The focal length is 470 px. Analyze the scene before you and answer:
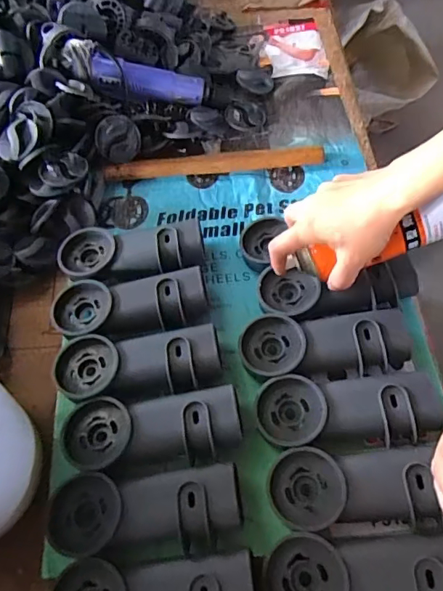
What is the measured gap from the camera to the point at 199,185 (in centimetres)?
62.7

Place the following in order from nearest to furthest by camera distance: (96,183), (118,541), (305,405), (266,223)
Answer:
1. (118,541)
2. (305,405)
3. (266,223)
4. (96,183)

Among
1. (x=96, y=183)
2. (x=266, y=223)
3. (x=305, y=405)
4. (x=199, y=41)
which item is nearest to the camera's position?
(x=305, y=405)

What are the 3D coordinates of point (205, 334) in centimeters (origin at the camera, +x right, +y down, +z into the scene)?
(-1.6, 3.9, 47.1)

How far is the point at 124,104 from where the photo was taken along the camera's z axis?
27.32 inches

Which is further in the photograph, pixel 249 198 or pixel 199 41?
pixel 199 41

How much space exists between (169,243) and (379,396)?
0.269 m

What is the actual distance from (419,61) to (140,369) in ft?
4.077

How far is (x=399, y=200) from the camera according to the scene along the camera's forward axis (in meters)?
0.372

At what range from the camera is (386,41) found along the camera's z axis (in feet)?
4.184

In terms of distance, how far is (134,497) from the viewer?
0.405m

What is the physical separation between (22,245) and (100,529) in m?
0.342

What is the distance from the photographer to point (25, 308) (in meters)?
0.542

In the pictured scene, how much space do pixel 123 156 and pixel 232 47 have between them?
1.030 ft

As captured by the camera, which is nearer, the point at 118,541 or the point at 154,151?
the point at 118,541

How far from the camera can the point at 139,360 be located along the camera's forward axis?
465mm

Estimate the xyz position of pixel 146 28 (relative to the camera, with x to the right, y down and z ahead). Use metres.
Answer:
(-0.114, -0.406, 0.721)

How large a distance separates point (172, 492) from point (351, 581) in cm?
15.5

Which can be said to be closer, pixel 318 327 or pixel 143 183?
pixel 318 327

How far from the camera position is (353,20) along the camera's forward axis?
4.049ft

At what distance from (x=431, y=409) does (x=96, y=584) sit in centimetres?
31.8

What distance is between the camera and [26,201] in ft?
1.958

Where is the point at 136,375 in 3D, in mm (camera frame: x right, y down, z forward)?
(-83, 78, 462)
